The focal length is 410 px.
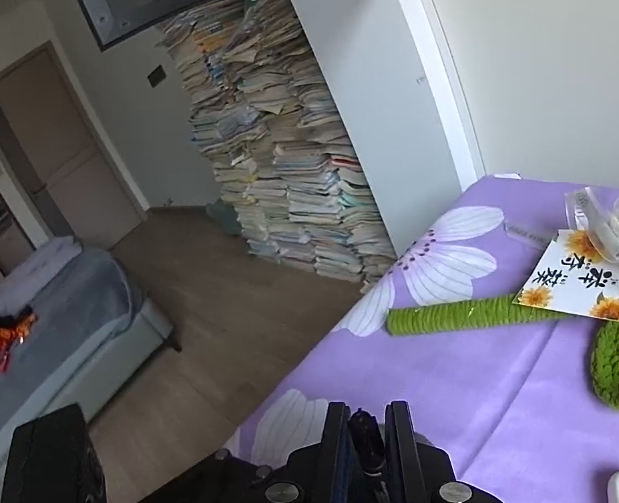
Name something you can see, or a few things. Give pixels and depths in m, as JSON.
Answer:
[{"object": "black pen", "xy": [366, 441], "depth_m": 0.108}]

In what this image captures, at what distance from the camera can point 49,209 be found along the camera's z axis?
126.50 inches

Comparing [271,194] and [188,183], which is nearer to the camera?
[271,194]

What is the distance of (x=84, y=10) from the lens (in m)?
0.314

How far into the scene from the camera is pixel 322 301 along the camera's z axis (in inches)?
53.38

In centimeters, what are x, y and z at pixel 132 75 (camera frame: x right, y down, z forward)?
(-118.5, -117.5, 236.8)

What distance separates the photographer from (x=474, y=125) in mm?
678

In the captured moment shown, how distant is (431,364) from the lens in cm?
29.5

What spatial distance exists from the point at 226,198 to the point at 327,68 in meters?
1.021

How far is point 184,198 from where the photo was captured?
297.4 cm

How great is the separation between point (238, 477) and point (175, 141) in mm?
2586

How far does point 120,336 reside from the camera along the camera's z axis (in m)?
1.339

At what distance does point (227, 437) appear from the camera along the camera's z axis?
3.384ft

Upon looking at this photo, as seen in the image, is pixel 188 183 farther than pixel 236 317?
Yes

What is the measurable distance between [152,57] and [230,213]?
1.074 metres

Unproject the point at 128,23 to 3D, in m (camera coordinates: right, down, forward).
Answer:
(-0.186, -0.231, 0.338)

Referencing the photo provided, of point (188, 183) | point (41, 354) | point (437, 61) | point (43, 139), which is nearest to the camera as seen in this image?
point (437, 61)

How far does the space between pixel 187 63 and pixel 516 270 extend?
1.300m
